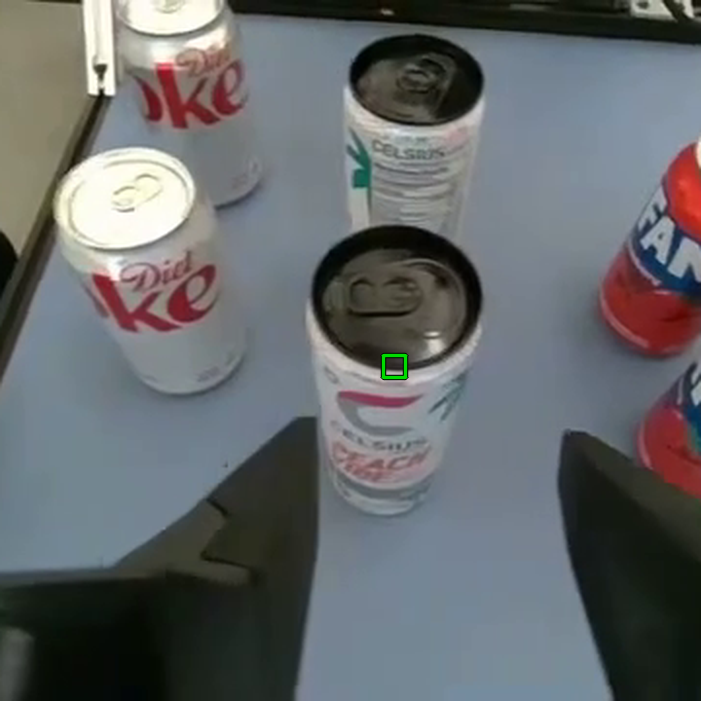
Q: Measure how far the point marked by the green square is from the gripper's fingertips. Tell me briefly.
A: The gap is 8.0 cm.
